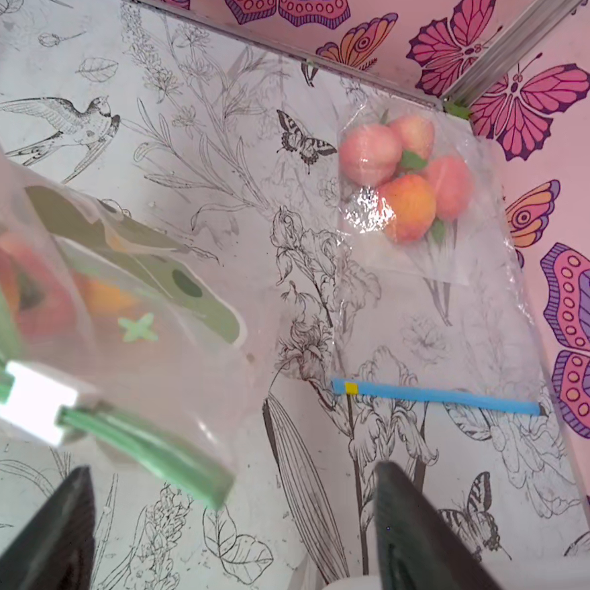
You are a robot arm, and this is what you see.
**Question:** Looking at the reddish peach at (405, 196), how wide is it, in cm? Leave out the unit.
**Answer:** 5.6

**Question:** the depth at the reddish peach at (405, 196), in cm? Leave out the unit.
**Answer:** 50.7

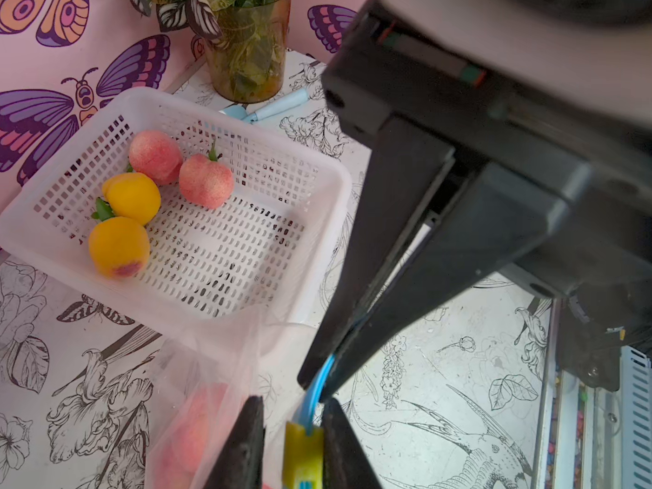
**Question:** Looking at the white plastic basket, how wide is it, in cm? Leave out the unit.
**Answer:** 35.3

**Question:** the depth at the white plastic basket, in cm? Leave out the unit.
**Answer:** 45.4

